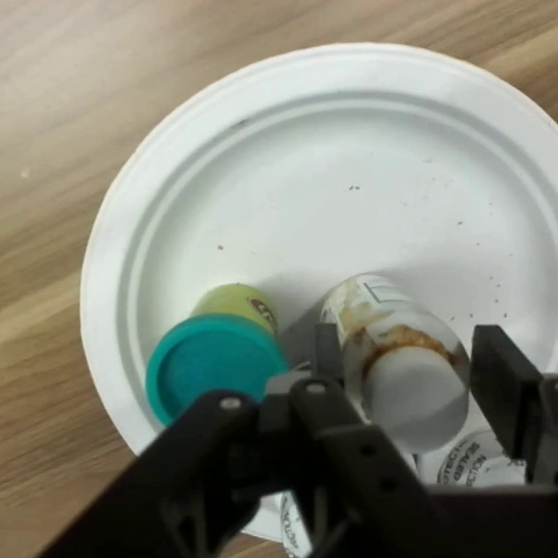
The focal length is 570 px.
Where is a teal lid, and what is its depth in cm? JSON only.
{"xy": [218, 353], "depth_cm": 19.7}
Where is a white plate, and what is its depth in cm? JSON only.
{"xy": [359, 160], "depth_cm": 22.6}
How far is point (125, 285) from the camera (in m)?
0.225
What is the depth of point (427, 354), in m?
0.157
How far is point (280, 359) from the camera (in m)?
0.195
